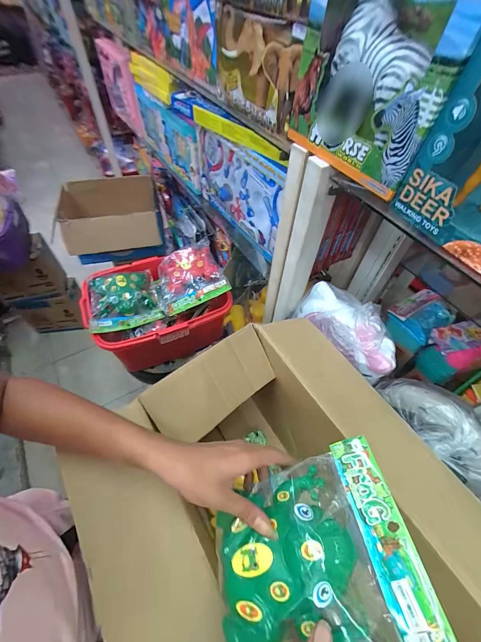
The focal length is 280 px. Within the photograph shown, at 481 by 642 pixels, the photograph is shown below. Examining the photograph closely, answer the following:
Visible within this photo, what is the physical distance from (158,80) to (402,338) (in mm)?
1139

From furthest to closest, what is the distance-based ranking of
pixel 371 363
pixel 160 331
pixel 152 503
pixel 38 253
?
pixel 38 253 → pixel 160 331 → pixel 371 363 → pixel 152 503

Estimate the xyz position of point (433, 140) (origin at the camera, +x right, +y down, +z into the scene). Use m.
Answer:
(0.230, -0.216, 0.338)

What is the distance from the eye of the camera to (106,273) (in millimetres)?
860

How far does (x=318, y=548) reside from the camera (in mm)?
280

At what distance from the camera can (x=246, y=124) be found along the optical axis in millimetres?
619

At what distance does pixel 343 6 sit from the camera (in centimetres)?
35.6

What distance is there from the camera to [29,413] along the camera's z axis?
35.4 cm

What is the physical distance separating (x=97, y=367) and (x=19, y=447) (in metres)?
0.534

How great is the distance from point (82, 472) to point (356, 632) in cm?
37.8

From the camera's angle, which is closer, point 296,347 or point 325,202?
point 325,202

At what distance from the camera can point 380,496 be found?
0.316 meters

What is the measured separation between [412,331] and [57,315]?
1702 mm

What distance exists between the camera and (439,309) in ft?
3.241

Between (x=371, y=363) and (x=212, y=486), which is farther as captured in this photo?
(x=371, y=363)

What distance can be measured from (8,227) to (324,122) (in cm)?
121.9

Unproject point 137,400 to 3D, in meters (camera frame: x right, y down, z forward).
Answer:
(-0.177, 0.137, 0.486)

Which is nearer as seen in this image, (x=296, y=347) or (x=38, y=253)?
(x=296, y=347)

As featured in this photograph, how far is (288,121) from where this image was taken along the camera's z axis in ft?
1.632

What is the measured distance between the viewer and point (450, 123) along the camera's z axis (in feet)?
1.050

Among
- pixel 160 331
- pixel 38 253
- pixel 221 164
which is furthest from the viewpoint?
pixel 38 253

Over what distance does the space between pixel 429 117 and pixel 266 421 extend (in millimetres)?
618

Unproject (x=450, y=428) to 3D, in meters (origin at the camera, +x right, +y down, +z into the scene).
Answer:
(0.363, 0.185, 0.487)
